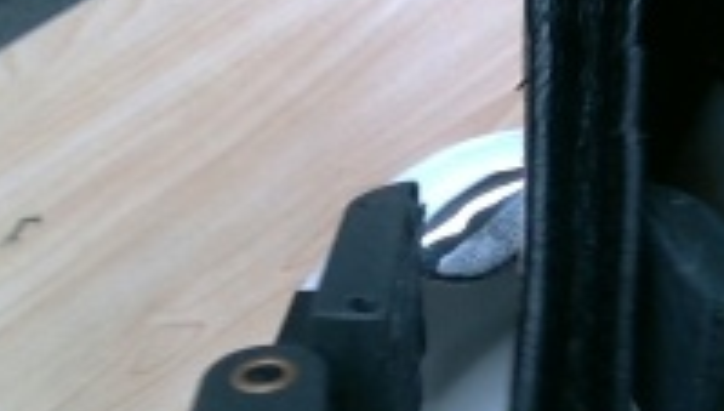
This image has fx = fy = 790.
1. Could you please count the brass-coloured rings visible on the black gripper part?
There is one brass-coloured ring visible.
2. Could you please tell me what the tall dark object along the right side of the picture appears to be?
It appears to be a black item with a leather-like surface.
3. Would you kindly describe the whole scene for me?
The view is a blurry close-up over a light wood-grain surface. A black gripper part reaches up from the bottom, and a black, leather-like item fills the right side. Between them is a pale, curved object with dark and silvery areas.
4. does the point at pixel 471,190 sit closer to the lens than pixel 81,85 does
Yes.
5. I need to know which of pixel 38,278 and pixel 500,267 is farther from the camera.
pixel 38,278
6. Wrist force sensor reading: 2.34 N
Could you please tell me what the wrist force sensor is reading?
It reads 2.34 N.
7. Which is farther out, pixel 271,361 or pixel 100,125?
pixel 100,125
